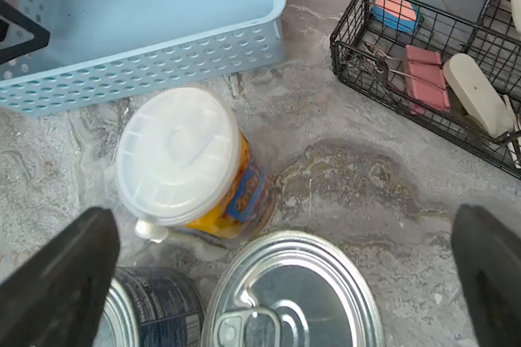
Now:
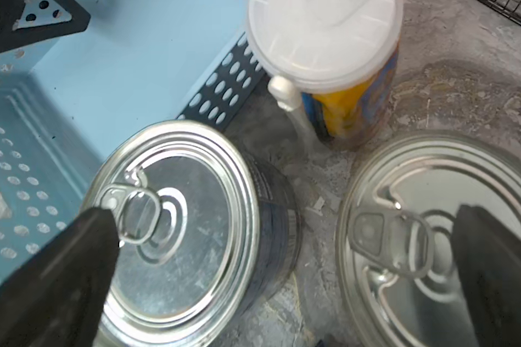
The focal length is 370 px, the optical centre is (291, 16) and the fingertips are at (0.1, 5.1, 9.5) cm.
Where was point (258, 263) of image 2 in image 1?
out of view
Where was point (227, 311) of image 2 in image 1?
out of view
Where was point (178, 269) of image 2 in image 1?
out of view
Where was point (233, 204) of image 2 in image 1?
[118, 335]
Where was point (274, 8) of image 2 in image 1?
[139, 157]
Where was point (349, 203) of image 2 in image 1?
[216, 311]
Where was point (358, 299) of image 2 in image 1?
out of view
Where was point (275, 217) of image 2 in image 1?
[165, 333]
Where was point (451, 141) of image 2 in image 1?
[292, 239]
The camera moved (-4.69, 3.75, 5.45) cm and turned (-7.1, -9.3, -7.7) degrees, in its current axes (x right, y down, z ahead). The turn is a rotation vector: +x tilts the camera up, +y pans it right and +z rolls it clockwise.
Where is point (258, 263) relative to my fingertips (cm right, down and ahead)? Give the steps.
Same point in image 1: out of view, so can't triangulate
Depth ~ 14.5 cm
Right of the camera ~ -1.3 cm
Down from the camera ~ 9.0 cm
Offset = (right, down, depth) - fingertips = (-1.3, 9.0, 14.5) - (0.1, 5.1, 9.5) = (-1.4, 3.9, 5.0) cm
Would closing now pinch that exact spot? no
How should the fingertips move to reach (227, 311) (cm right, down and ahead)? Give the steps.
Same point in image 1: out of view, so can't triangulate
Depth ~ 13.2 cm
Right of the camera ~ -2.3 cm
Down from the camera ~ 9.8 cm
Offset = (right, down, depth) - fingertips = (-2.3, 9.8, 13.2) - (0.1, 5.1, 9.5) = (-2.4, 4.7, 3.7) cm
Would closing now pinch that exact spot? no
